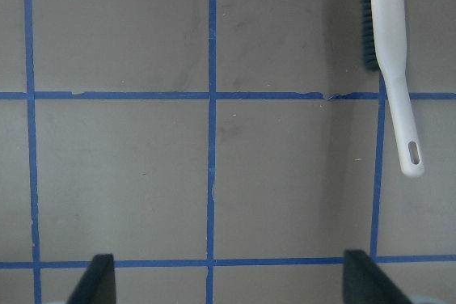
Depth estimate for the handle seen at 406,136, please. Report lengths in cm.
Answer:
Estimated at 45.1 centimetres.
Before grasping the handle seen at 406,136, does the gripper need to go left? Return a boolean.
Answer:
False
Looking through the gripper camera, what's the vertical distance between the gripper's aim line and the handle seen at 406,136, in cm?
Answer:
Nudge it 1.7 centimetres up.
